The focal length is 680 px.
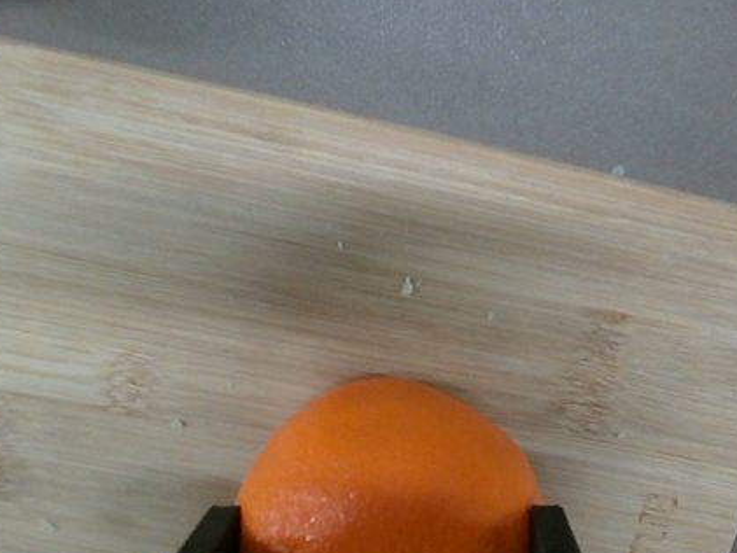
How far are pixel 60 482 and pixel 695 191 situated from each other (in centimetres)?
19.6

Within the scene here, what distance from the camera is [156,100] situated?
17.5 cm

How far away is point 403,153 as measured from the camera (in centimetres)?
17.5

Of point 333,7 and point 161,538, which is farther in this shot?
point 161,538

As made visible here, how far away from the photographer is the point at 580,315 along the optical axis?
180mm

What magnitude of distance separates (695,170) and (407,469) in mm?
115

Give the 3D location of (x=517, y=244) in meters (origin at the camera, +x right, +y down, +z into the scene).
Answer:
(0.040, -0.009, 0.177)

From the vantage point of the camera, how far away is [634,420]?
18.5cm

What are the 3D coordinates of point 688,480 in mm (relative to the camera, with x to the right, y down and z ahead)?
(93, 59, 188)

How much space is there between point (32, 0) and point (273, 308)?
100mm

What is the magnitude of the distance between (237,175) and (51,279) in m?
0.057

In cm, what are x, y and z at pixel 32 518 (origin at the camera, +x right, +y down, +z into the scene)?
(-9.5, 6.9, 20.1)

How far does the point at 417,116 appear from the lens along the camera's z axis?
0.599ft

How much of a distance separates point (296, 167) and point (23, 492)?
0.397 ft

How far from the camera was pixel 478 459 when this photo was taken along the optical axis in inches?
5.86

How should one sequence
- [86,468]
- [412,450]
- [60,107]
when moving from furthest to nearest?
[86,468]
[60,107]
[412,450]

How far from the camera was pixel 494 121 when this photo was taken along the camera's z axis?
0.596 feet

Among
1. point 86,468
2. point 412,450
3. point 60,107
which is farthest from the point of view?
point 86,468

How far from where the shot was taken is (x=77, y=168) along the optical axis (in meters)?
0.179

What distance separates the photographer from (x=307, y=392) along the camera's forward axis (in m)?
0.188

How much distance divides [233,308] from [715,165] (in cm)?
13.8

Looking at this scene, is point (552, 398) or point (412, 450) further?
point (552, 398)
